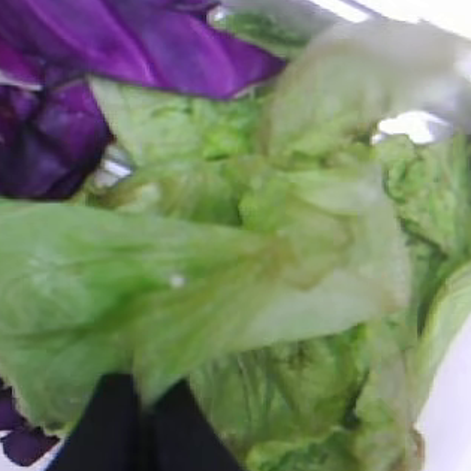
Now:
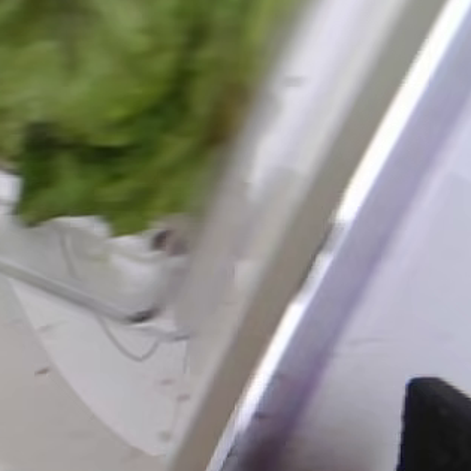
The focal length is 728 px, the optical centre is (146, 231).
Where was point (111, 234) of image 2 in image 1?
out of view
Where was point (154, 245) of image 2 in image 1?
out of view
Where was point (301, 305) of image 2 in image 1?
out of view
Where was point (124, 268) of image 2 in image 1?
out of view
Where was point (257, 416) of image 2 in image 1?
out of view
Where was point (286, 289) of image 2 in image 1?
out of view
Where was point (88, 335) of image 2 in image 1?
out of view
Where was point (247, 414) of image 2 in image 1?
out of view
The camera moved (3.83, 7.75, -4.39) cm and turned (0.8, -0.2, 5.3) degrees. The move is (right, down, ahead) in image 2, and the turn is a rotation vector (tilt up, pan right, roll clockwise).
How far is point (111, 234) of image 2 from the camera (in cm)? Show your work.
In image 1: out of view, so can't triangulate
Estimated depth ≈ 23.2 cm
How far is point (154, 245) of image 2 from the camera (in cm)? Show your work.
In image 1: out of view, so can't triangulate
Estimated depth ≈ 23.4 cm
